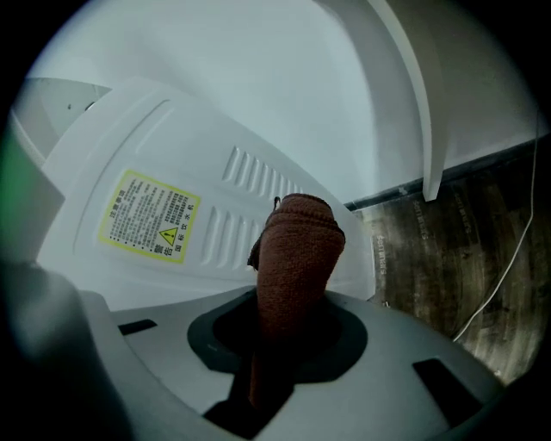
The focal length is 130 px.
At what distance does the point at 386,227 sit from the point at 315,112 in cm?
57.7

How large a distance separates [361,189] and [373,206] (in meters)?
0.167

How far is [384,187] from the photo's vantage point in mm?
452

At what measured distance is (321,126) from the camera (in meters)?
0.284

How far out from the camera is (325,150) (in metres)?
0.353

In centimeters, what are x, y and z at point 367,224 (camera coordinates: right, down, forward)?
(45.2, 1.3, 58.7)

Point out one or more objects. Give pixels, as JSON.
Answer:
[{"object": "cable", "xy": [504, 275]}, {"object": "brown cloth", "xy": [295, 259]}, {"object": "yellow warning label", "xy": [149, 214]}]

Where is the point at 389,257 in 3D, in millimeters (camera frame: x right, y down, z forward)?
(509, 162, 478)

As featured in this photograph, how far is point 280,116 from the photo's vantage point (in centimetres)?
27.4

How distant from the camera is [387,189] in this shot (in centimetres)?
45.6

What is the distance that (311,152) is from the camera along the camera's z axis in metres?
0.370

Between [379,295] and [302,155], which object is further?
[379,295]

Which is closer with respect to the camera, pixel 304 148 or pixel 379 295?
pixel 304 148

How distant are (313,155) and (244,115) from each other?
23.3 cm

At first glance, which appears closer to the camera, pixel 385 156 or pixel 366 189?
pixel 385 156

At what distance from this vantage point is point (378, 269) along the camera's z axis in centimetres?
50.2

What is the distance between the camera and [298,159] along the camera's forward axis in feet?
1.314

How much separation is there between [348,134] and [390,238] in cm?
49.7
